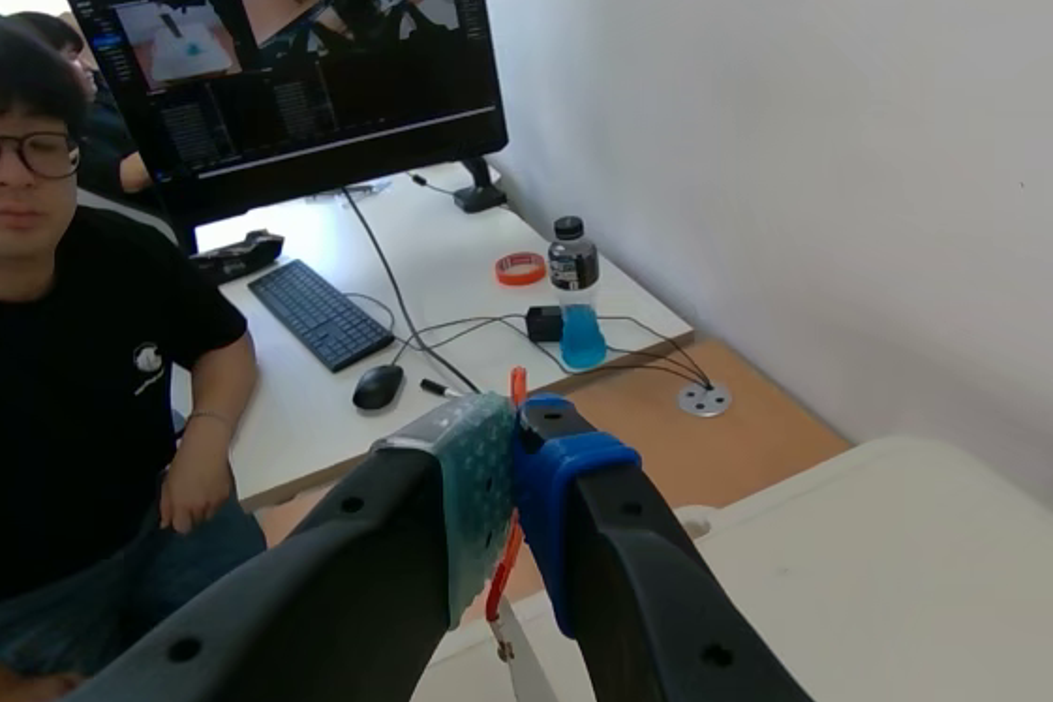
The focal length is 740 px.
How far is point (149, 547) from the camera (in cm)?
108.6
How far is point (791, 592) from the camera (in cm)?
50.8
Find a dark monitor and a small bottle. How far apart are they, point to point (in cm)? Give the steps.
Dark monitor: at (271, 79), depth ≈ 118.2 cm
Small bottle: at (571, 254), depth ≈ 98.7 cm
Difference in the image plane ≈ 59.0 cm
Depth difference = 118.2 - 98.7 = 19.5 cm
Straight-line distance = √(difference in the image plane² + depth difference²) = √(59.0² + 19.5²) = 62.1 cm
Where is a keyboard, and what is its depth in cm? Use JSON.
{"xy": [318, 314], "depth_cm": 127.6}
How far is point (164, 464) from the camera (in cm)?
105.8
